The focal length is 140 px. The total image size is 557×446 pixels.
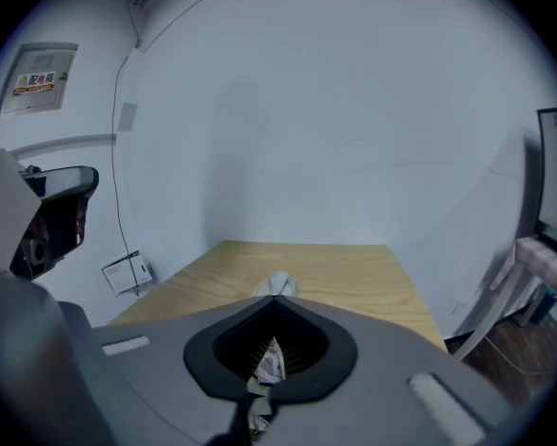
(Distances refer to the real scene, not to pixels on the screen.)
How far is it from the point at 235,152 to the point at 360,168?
1.240 ft

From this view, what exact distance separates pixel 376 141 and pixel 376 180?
0.104m

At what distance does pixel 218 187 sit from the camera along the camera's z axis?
0.496m

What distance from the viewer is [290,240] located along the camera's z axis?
0.466m

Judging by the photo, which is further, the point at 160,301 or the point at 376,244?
the point at 376,244

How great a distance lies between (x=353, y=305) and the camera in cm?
20.6

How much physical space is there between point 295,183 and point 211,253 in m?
0.363

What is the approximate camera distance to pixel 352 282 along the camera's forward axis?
25.9cm

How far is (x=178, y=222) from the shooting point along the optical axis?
64.0 cm

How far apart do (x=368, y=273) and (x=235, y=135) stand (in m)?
0.536

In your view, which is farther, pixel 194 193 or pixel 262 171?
pixel 194 193

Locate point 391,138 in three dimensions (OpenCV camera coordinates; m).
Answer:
(0.291, -0.219, 0.283)

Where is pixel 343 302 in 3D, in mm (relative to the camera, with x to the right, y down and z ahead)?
(114, 138, 217)

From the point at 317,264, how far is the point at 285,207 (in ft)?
0.636

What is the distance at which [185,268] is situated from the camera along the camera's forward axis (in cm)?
38.1

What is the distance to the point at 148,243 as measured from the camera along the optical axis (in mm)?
862

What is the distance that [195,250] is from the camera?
0.655 m

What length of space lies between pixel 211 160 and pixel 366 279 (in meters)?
0.589

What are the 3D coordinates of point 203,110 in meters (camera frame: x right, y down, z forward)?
(-0.276, -0.426, 0.414)

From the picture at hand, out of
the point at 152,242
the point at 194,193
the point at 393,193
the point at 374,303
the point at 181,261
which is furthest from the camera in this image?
the point at 152,242

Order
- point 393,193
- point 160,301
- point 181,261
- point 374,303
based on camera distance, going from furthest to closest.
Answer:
1. point 181,261
2. point 393,193
3. point 160,301
4. point 374,303

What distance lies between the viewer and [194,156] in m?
0.488

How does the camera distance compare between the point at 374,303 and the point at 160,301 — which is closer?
the point at 374,303
